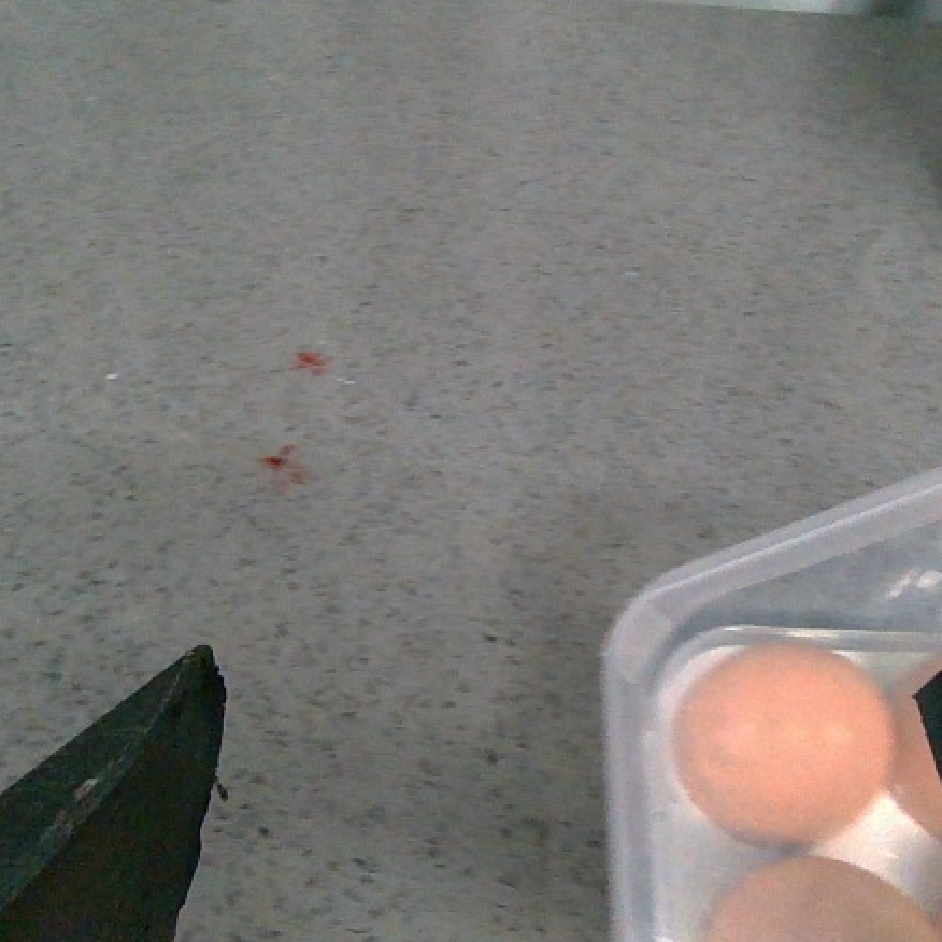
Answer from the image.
Distance from the claw tips to the egg at (781,732) is estimated at 9.4 cm.
